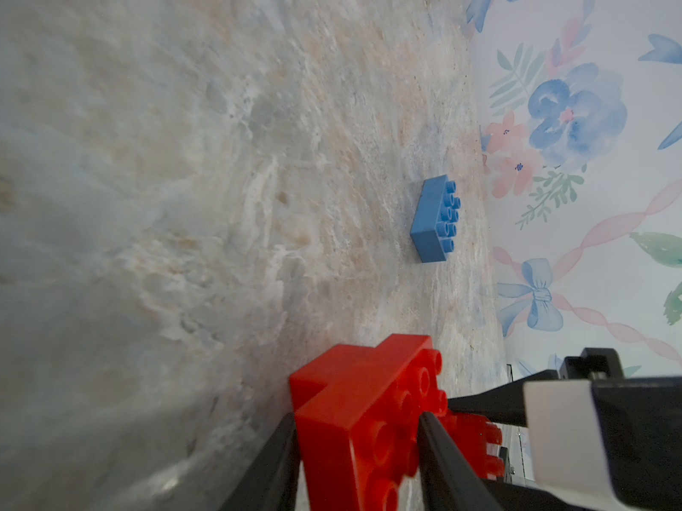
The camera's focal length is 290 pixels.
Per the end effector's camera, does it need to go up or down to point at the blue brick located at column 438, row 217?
up

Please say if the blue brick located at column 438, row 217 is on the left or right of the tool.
right

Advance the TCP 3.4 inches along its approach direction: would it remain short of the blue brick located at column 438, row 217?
yes

